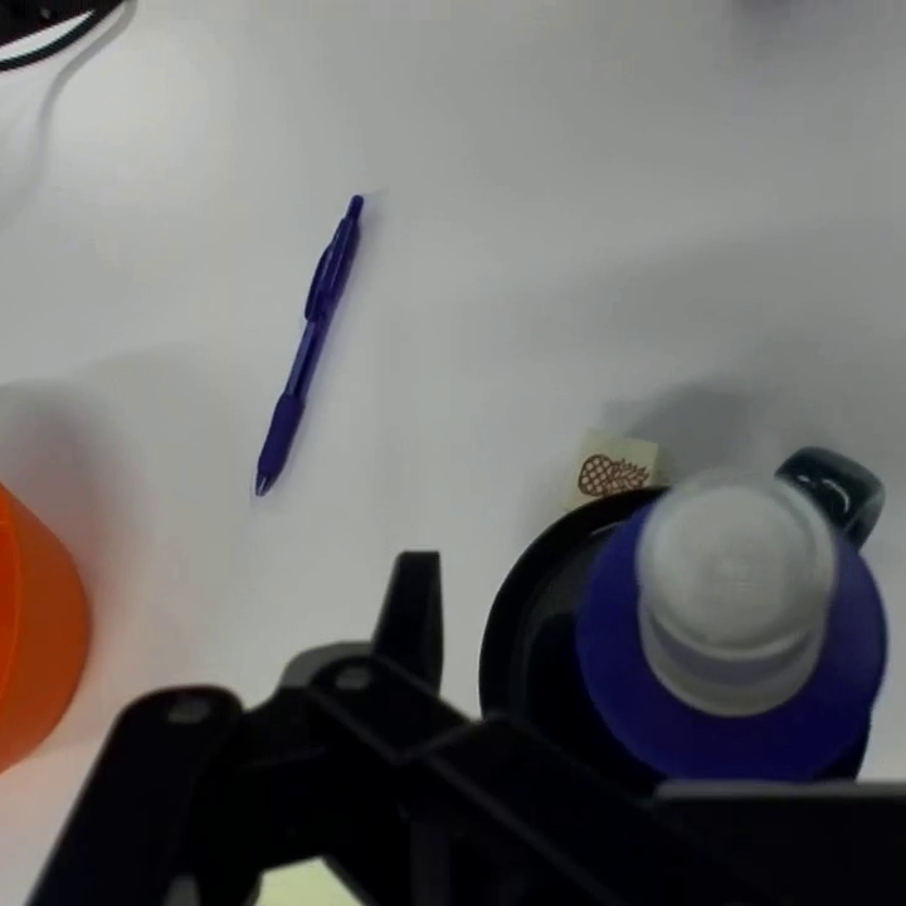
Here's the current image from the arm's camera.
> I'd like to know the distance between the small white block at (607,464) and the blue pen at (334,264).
Approx. 175 mm.
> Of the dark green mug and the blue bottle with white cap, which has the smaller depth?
The blue bottle with white cap.
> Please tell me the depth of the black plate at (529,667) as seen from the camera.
Approx. 254 mm.
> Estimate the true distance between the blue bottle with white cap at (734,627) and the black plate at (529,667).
Approx. 156 mm.
